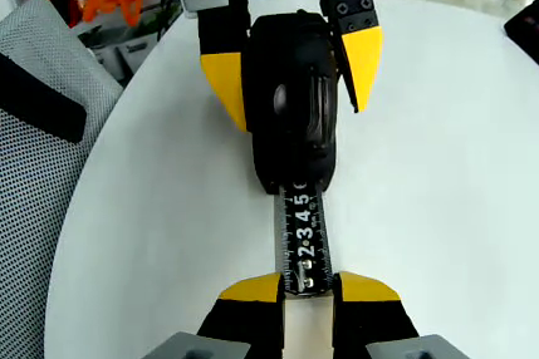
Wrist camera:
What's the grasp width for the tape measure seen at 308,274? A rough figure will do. 0.02m
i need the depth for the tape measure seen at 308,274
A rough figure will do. 0.12m
